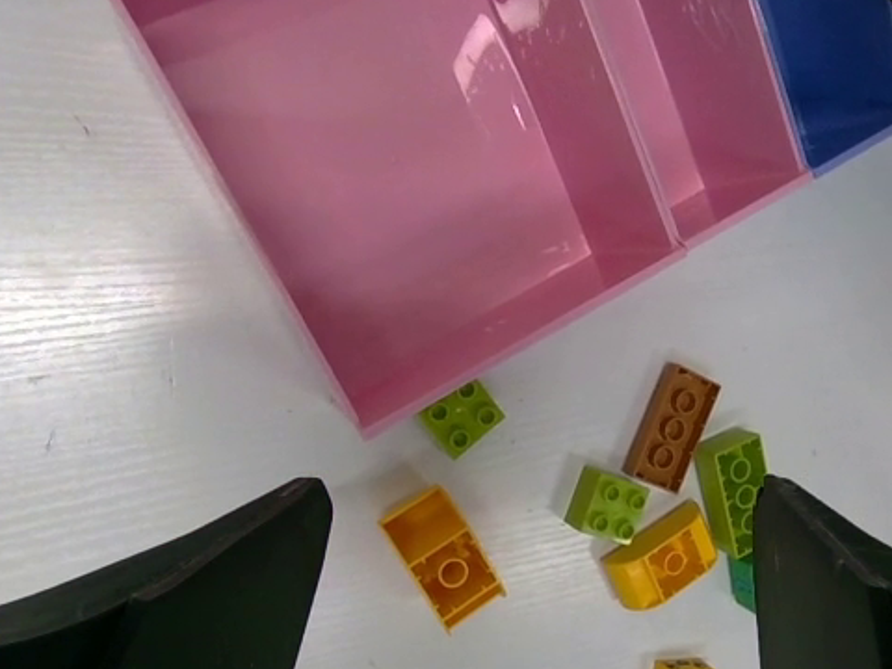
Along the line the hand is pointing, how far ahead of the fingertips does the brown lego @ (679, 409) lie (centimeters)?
Approximately 16.6 cm.
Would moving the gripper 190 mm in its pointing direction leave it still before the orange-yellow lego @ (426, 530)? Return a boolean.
False
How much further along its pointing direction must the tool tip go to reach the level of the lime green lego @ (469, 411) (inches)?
Approximately 5.1 in.
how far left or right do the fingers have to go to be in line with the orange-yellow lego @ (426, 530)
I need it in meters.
Left 0.044 m.
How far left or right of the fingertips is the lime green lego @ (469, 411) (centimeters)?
Left 2.7 cm.
